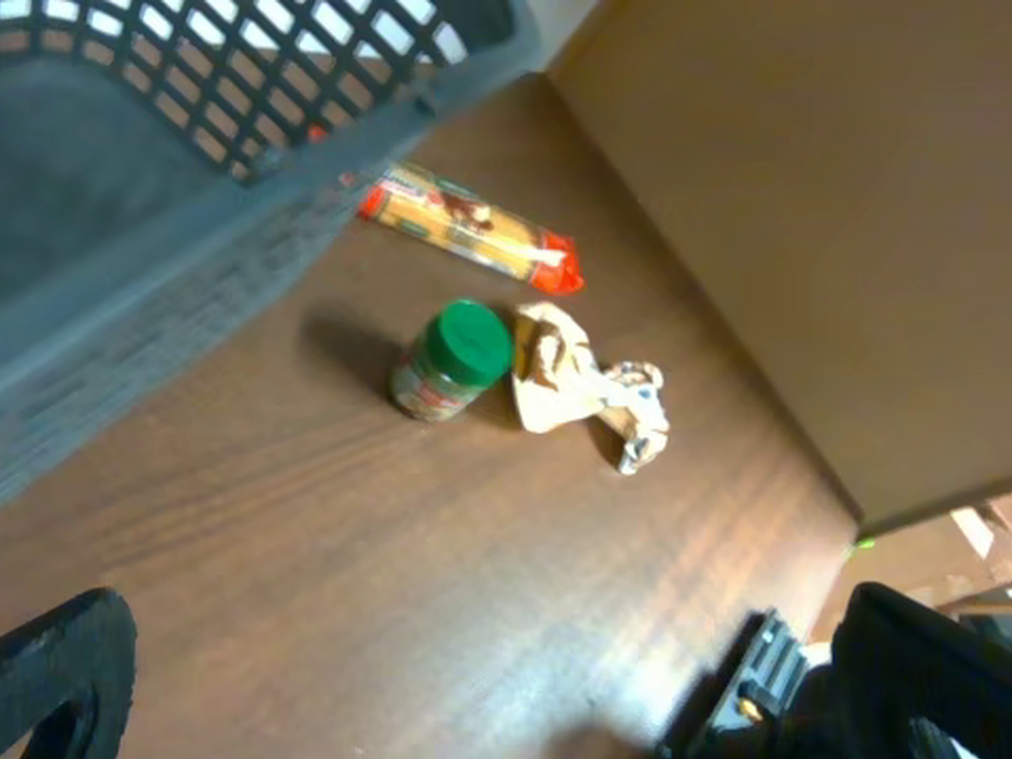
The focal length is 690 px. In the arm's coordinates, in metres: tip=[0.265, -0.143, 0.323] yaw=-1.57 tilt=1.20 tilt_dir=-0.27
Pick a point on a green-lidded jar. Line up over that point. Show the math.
Green-lidded jar: at (457, 358)
Going straight down, the gripper lands: below the image
Error right in the image ~ 0.136 m
Error up in the image ~ 0.286 m
Image right, in the arm's axes = (cos(yaw), sin(yaw)) = (cos(-1.57), sin(-1.57)) = (0.001, -1.000)
Image up, in the arm's axes = (-sin(yaw), cos(yaw)) = (1.000, 0.001)
Move = error right * image right + error up * image up = 0.136 * (0.001, -1.000) + 0.286 * (1.000, 0.001) = (0.286, -0.136) m
New position = tip + move = (0.265, -0.143) + (0.286, -0.136) = (0.551, -0.279) m
Length of the move = sqrt(0.286**2 + (-0.136)**2) = 0.317 m
Lined up to begin with (within 0.02 m)? 0.317 >= 0.02, so no
